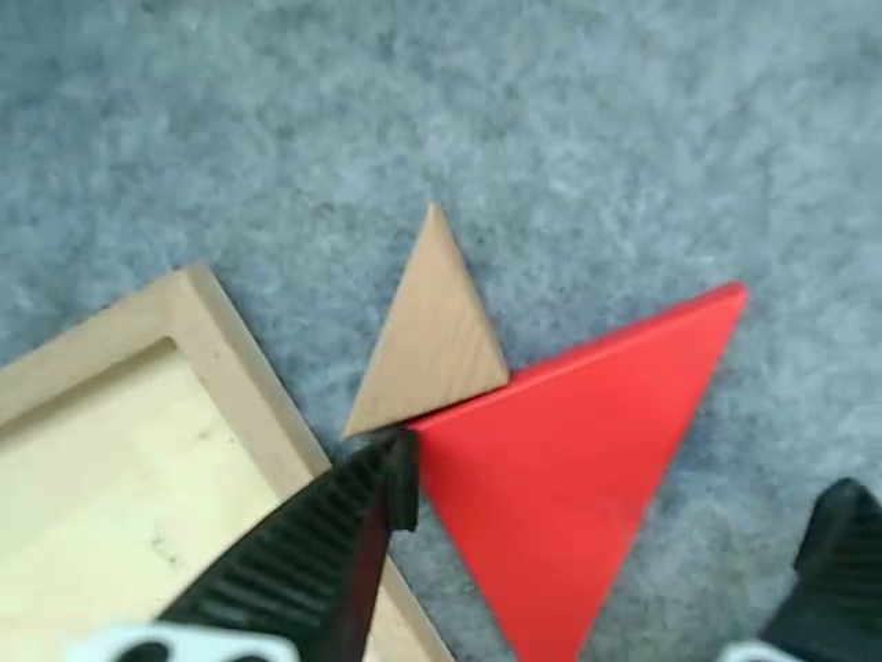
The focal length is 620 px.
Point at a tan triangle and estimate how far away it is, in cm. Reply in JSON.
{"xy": [436, 357], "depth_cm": 10.9}
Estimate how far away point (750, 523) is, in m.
0.12
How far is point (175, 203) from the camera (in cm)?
11.6
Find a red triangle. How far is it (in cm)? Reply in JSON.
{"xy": [543, 469], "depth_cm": 11.1}
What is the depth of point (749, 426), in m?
0.11
